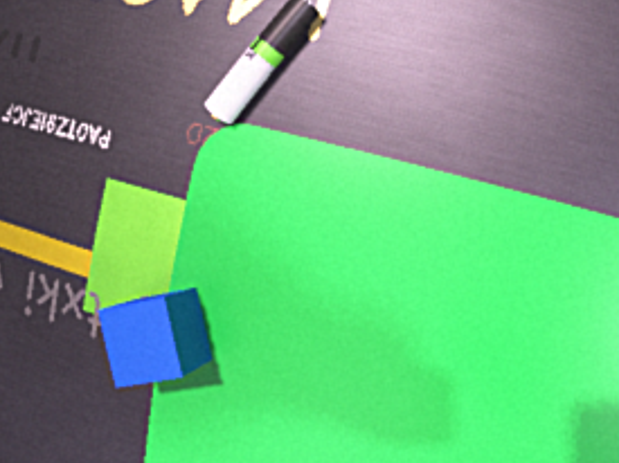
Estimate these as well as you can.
I'd like the distance from the camera to the battery near column 262, row 59. Give it in mm.
Roughly 219 millimeters.
Next: depth of the surface at column 93, row 441 minus depth of the block near column 156, row 338. Give it in mm.
Roughly 37 millimeters.
Report the depth value at the surface at column 268, row 126. Give it in mm.
Roughly 229 millimeters.
